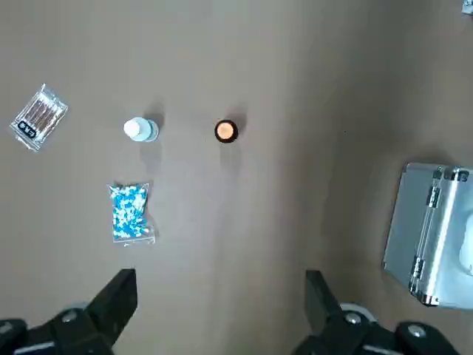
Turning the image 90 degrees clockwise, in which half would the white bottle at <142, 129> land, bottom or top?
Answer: Top
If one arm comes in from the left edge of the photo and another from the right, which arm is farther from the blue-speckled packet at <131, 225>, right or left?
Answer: Right
